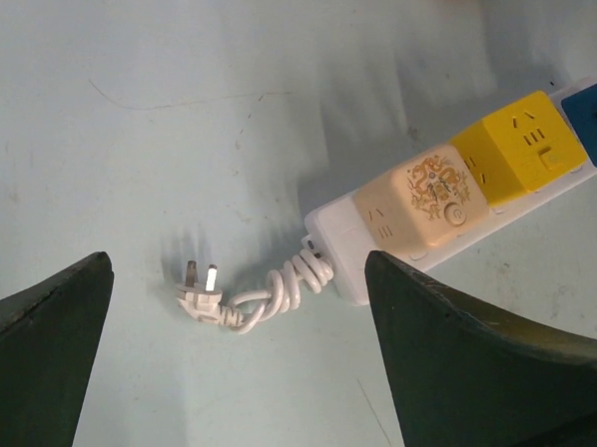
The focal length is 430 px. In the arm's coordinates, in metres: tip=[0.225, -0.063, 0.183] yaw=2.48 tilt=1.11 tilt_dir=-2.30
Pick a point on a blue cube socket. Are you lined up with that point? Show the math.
Blue cube socket: at (590, 107)
Spot straight below the gripper: (210, 283)
Offset right in the picture ≈ 0.271 m
Offset up in the picture ≈ 0.125 m
Picture right, in the arm's axes = (cos(yaw), sin(yaw)) = (cos(2.48), sin(2.48)) = (-0.789, 0.614)
Picture up, in the arm's axes = (-sin(yaw), cos(yaw)) = (-0.614, -0.789)
Move = offset right × picture right + offset up × picture up = 0.271 × (-0.789, 0.614) + 0.125 × (-0.614, -0.789) = (-0.291, 0.068) m
Goal = tip + move = (0.225, -0.063) + (-0.291, 0.068) = (-0.066, 0.005) m
Length of the move = √((-0.291)² + 0.068²) = 0.299 m
Lined up (within 0.02 m)? 0.299 ≥ 0.02, so no
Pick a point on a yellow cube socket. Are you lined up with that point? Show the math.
Yellow cube socket: at (520, 148)
Spot straight below the gripper: (210, 283)
Offset right in the picture ≈ 0.203 m
Offset up in the picture ≈ 0.087 m
Picture right, in the arm's axes = (cos(yaw), sin(yaw)) = (cos(2.48), sin(2.48)) = (-0.789, 0.614)
Picture up, in the arm's axes = (-sin(yaw), cos(yaw)) = (-0.614, -0.789)
Move = offset right × picture right + offset up × picture up = 0.203 × (-0.789, 0.614) + 0.087 × (-0.614, -0.789) = (-0.214, 0.056) m
Goal = tip + move = (0.225, -0.063) + (-0.214, 0.056) = (0.011, -0.007) m
Length of the move = √((-0.214)² + 0.056²) = 0.221 m
Lined up (within 0.02 m)? 0.221 ≥ 0.02, so no
